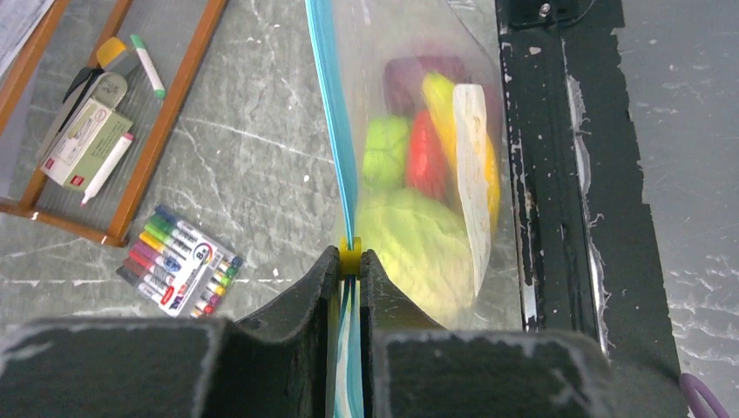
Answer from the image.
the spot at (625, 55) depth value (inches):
15
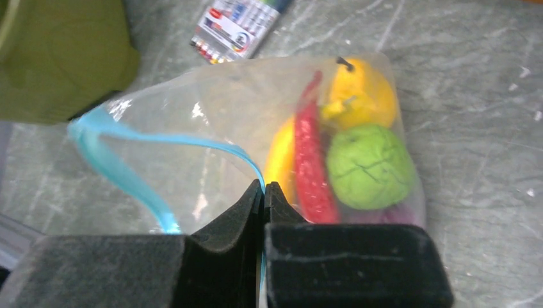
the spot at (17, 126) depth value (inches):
22
